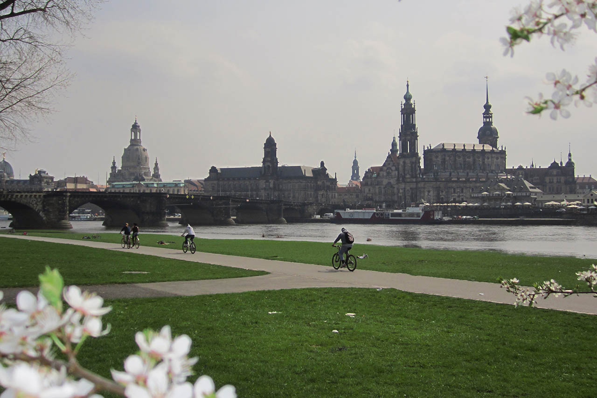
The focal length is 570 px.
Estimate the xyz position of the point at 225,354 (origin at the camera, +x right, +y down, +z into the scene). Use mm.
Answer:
(-995, 2137, 7828)

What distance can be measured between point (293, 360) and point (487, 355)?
2781 millimetres

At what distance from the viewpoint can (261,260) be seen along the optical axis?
22766 millimetres

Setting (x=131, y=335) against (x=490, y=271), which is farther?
(x=490, y=271)

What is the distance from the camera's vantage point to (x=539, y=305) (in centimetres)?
1216

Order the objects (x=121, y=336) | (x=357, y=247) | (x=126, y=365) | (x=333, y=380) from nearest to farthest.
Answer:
1. (x=126, y=365)
2. (x=333, y=380)
3. (x=121, y=336)
4. (x=357, y=247)

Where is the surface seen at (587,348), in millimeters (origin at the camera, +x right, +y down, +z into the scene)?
(4325, 2241, 8539)

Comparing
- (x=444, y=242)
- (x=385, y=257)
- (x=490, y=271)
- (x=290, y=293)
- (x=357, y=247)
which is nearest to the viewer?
(x=290, y=293)

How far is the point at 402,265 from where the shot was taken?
20906 mm

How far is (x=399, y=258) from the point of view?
23.8 metres

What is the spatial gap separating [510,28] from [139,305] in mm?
10248

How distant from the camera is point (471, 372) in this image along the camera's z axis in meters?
7.40

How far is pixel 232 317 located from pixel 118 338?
2.37 m

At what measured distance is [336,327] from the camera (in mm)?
9719

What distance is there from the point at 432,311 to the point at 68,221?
65.5m

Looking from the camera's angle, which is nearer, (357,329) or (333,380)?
(333,380)

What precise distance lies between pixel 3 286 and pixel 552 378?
38.5ft

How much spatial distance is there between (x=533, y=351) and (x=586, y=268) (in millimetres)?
11593

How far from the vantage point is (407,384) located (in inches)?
272

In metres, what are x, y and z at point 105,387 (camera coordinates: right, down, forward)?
(-0.47, 0.45, 1.38)

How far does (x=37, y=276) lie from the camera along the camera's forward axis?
15070 mm

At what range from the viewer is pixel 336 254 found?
1981 cm

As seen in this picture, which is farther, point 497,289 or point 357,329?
point 497,289
